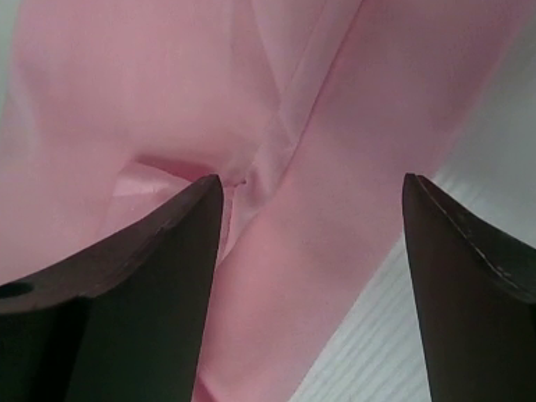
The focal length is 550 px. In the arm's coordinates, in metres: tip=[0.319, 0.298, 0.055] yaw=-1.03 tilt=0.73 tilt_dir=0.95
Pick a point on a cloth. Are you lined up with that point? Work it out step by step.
Cloth: pixel (327, 32)
Spot straight below the gripper: (351, 148)
Offset right in the image ≈ -0.007 m
Offset up in the image ≈ 0.039 m
Image right, in the arm's axes = (cos(yaw), sin(yaw)) = (cos(-1.03), sin(-1.03)) = (0.515, -0.857)
Image up, in the arm's axes = (-sin(yaw), cos(yaw)) = (0.857, 0.515)
Move = offset right · image right + offset up · image up = -0.007 · (0.515, -0.857) + 0.039 · (0.857, 0.515) = (0.030, 0.026) m
Goal = tip + move = (0.319, 0.298) + (0.030, 0.026) = (0.349, 0.324) m
Distance to move = √(0.030² + 0.026²) = 0.040 m
Lined up (within 0.02 m)? 0.040 ≥ 0.02, so no
